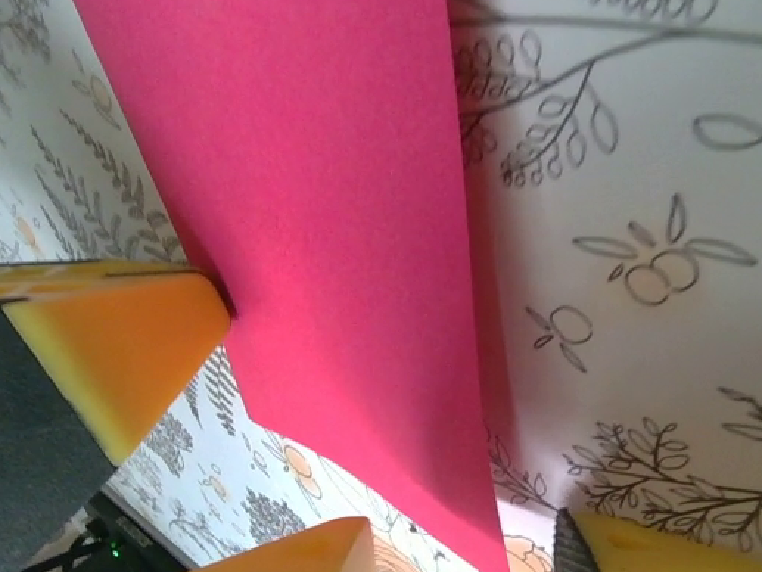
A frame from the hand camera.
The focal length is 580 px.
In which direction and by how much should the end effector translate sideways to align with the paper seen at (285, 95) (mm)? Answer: In the left-right direction, the paper seen at (285, 95) is displaced from the claw by 28 mm to the left.
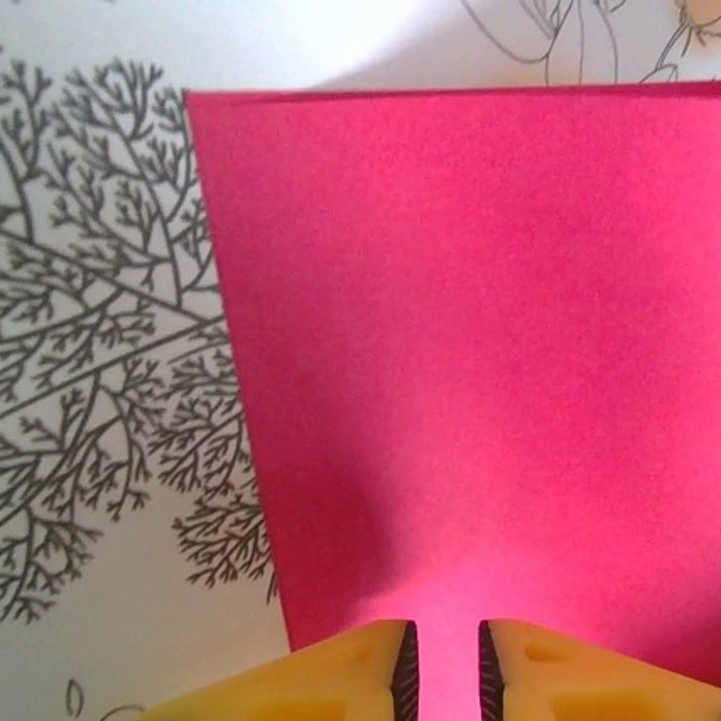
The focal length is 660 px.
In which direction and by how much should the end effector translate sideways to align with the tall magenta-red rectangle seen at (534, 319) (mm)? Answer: In the left-right direction, the tall magenta-red rectangle seen at (534, 319) is displaced from the claw by 12 mm to the right.
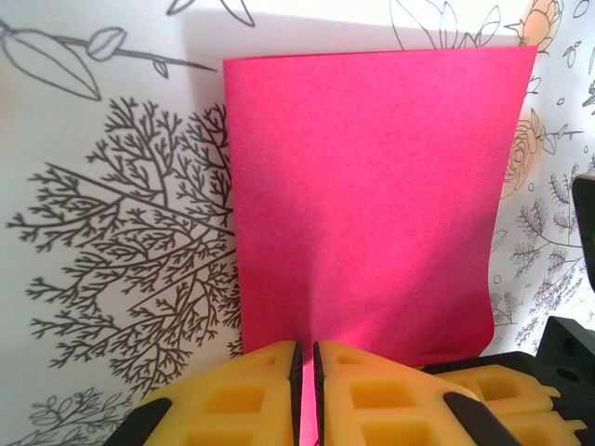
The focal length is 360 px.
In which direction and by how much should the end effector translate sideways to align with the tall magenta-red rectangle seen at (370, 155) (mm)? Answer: In the left-right direction, the tall magenta-red rectangle seen at (370, 155) is displaced from the claw by 14 mm to the right.
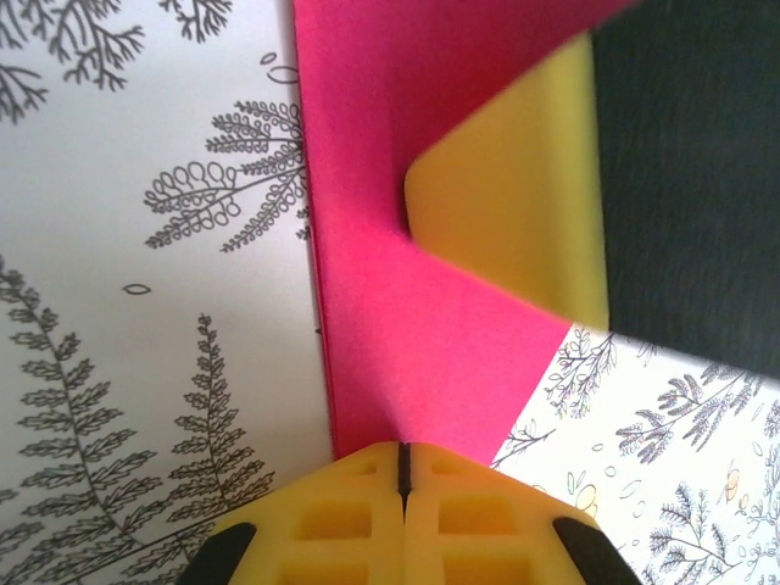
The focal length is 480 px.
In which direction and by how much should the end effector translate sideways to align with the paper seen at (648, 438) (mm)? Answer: In the left-right direction, the paper seen at (648, 438) is displaced from the claw by 79 mm to the right.
